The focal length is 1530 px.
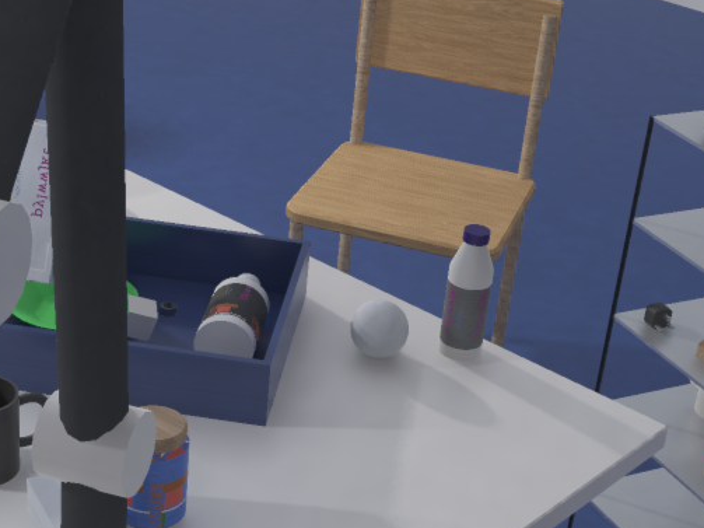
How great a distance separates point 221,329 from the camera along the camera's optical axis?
65.11 inches

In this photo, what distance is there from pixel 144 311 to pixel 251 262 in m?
0.193

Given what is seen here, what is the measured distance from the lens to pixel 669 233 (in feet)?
8.115

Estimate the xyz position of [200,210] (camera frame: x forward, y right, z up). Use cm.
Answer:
(205.4, -20.4, 7.2)

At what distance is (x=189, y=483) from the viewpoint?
1.493 meters

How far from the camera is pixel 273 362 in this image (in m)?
1.589

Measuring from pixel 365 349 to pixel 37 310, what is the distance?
0.385m

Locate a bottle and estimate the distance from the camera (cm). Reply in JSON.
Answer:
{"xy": [234, 318], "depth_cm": 165.7}

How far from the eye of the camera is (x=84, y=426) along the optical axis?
120.0 cm

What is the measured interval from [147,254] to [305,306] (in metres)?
0.204

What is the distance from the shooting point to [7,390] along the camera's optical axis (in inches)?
58.03

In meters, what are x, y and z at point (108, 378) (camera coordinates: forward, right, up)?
(1.180, -0.190, -0.089)

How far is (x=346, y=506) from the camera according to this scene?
1.485 m

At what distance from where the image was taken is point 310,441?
5.183 feet

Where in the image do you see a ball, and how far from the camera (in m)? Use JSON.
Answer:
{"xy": [379, 328], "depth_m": 1.707}
